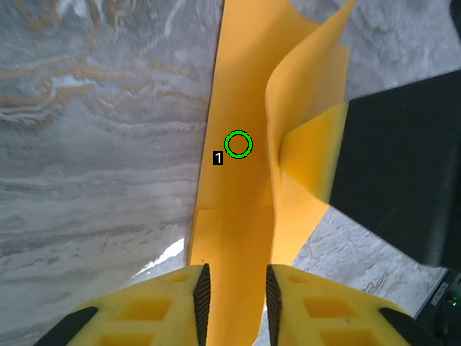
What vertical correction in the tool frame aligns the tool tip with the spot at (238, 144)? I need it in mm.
up: 30
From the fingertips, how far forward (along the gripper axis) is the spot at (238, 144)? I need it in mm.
48
